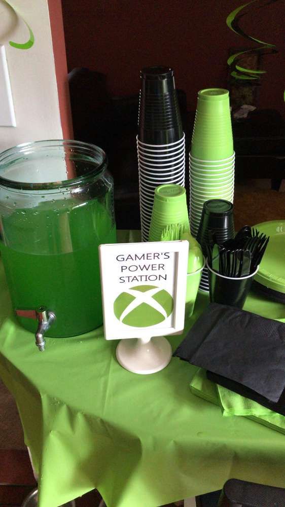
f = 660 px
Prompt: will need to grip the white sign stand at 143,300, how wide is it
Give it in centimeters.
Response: It's about 11.8 centimeters across.

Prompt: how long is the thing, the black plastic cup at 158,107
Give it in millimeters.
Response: 127 millimeters or so.

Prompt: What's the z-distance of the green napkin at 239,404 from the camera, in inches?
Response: I'd say 36.3 inches.

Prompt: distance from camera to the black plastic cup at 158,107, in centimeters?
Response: Approximately 107.2 centimeters.

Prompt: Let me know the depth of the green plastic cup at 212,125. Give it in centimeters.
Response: The depth is 107.3 centimeters.

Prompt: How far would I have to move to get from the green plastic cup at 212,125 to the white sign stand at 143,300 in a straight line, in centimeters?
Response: It comes to 32.0 centimeters.

